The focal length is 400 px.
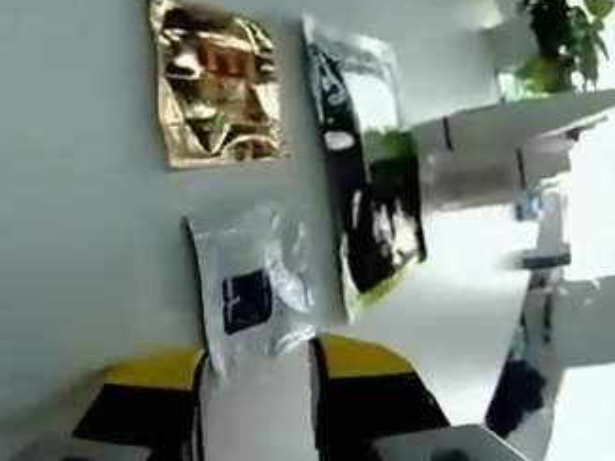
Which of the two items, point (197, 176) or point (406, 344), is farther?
point (406, 344)

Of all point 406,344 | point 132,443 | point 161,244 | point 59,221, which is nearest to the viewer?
point 132,443

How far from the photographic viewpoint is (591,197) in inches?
77.93

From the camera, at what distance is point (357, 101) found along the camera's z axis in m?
0.21

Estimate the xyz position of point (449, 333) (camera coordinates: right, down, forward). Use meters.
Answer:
(0.131, 0.098, 0.346)

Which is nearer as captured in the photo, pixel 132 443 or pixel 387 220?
pixel 132 443

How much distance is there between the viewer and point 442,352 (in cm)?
32.8

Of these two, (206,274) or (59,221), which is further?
(206,274)

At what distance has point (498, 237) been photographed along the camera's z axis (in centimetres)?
58.0

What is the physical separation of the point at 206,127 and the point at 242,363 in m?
0.09

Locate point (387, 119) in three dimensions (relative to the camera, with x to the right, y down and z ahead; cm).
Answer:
(5.1, -6.8, 24.1)

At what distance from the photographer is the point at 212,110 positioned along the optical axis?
0.13 meters

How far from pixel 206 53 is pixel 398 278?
17.6cm

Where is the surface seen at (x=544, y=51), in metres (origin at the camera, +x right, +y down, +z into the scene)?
(0.584, -0.389, 0.768)

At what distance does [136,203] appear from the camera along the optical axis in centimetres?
10.9

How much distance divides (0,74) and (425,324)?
0.30m

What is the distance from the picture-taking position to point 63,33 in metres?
0.09

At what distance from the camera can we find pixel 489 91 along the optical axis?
0.67 metres

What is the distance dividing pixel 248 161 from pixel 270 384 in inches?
3.50

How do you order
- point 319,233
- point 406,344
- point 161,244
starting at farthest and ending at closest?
point 406,344 > point 319,233 > point 161,244

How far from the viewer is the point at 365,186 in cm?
21.2

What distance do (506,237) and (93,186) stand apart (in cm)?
69.3

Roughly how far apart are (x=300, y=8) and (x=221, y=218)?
119 mm
